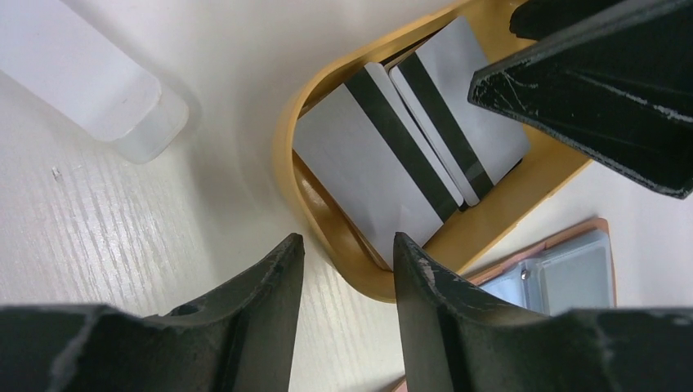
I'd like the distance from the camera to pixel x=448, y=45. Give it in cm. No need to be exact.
Around 18 cm.

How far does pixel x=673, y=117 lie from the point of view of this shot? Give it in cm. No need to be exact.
Close to 11 cm.

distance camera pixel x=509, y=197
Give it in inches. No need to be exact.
Pixel x=509, y=197 sits about 7 in away.

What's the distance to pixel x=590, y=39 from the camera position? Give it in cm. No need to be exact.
11 cm or so.

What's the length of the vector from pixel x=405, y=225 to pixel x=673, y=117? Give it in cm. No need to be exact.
The distance is about 10 cm.

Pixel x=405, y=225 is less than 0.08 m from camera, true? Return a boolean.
false

